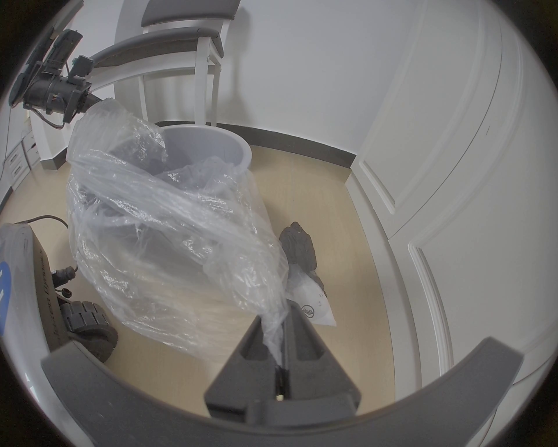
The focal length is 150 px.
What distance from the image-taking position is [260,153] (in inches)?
27.87

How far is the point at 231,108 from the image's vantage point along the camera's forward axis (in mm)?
615

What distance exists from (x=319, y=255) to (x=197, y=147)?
1.213 ft

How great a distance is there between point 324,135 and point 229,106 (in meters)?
0.505

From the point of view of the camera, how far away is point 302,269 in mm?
270

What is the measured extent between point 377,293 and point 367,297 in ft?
0.132

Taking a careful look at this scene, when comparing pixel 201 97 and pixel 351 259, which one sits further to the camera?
pixel 351 259

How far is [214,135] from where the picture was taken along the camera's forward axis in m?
0.217

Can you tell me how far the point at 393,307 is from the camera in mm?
287

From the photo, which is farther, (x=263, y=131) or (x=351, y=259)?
(x=263, y=131)

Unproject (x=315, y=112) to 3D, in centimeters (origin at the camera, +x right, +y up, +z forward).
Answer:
(17.8, 53.8, 62.0)

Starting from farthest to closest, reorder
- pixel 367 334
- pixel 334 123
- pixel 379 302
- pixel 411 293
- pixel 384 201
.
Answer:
pixel 334 123 > pixel 384 201 > pixel 379 302 > pixel 367 334 > pixel 411 293

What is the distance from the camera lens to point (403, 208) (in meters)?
0.314

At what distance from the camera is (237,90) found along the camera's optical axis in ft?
1.811

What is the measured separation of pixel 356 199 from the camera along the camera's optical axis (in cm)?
56.6

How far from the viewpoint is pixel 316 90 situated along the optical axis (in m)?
0.543

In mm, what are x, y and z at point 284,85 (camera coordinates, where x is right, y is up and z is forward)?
(26, 623, 536)

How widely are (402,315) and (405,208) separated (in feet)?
0.840

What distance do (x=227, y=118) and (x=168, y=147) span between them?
23.74 inches

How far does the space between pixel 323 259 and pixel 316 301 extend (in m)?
0.170

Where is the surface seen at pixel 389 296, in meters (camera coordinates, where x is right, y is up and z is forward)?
(0.284, -0.186, 0.309)

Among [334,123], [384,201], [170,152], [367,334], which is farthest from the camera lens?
[334,123]

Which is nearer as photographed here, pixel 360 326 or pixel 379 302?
pixel 360 326
